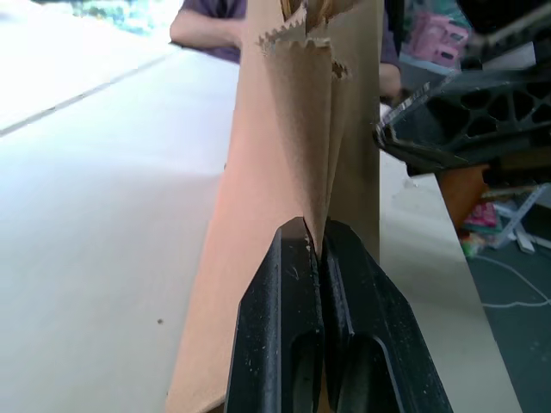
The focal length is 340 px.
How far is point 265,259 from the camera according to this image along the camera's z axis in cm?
7.1

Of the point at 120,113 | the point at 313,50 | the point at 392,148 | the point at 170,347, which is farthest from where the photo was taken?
the point at 120,113

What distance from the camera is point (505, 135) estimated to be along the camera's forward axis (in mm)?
102

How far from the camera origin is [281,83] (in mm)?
67

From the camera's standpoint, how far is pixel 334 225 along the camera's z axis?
0.255 feet

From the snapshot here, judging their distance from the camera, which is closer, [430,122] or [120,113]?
[430,122]

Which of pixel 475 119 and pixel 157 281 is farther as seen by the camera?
pixel 157 281

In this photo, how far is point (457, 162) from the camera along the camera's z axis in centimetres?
10.2

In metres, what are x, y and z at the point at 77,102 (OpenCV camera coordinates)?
(-0.188, -0.099, 0.319)

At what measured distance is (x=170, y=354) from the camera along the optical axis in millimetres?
154

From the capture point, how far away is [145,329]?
16.0 centimetres

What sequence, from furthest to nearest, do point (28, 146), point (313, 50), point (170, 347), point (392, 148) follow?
point (28, 146), point (170, 347), point (392, 148), point (313, 50)

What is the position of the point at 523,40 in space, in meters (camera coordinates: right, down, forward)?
(0.087, -0.058, 0.118)

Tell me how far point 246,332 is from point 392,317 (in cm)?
2.7

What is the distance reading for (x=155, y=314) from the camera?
168 mm

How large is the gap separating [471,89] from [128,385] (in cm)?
16.4

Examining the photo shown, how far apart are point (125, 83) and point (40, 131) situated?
136 millimetres

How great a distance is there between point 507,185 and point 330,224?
9.7 cm

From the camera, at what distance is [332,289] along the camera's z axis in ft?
0.215

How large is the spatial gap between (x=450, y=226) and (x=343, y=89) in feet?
0.889

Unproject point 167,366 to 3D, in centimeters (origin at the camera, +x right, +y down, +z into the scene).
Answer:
(-4.8, 7.1, 14.9)

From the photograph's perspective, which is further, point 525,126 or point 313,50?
point 525,126

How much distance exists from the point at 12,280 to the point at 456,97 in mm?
204
